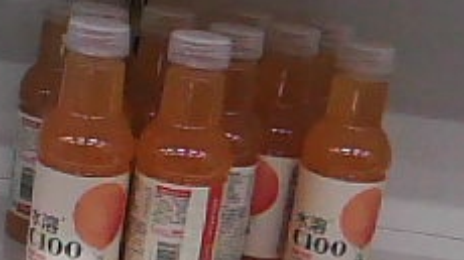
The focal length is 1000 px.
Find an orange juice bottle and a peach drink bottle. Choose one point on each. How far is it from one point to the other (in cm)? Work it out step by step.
Orange juice bottle: pixel (184, 152), depth ≈ 63.8 cm
Peach drink bottle: pixel (85, 142), depth ≈ 63.0 cm
Gap across the image ≈ 6.3 cm
Depth gap = 63.8 - 63.0 = 0.8 cm
Straight-line distance = sqrt(gap across the image^2 + depth gap^2) = sqrt(6.3^2 + 0.8^2) = 6.4 cm
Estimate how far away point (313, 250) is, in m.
0.727
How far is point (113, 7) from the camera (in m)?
0.727
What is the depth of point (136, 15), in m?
0.809
